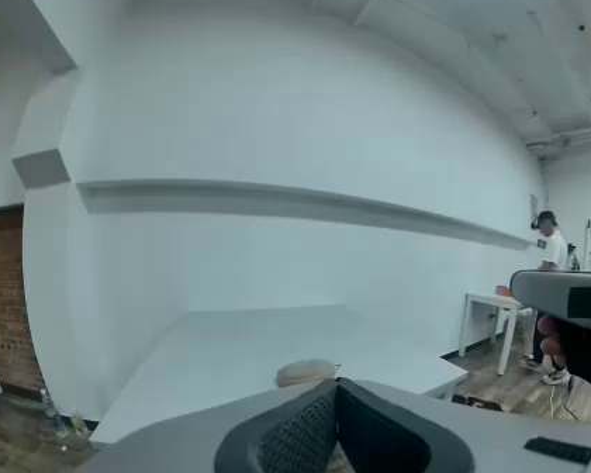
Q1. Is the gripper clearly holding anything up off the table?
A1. Not that I can clearly see.

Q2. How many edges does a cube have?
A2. Twelve

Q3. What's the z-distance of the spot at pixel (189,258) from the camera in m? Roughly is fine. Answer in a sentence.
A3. It's 1.3 meters away.

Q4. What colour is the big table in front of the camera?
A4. White

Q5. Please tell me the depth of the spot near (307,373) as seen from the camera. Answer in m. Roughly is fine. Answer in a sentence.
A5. It's about 0.6 meters away.

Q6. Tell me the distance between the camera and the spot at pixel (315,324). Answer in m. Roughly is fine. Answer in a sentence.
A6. It's about 1.1 meters away.

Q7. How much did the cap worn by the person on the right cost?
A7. The photo can't show that.

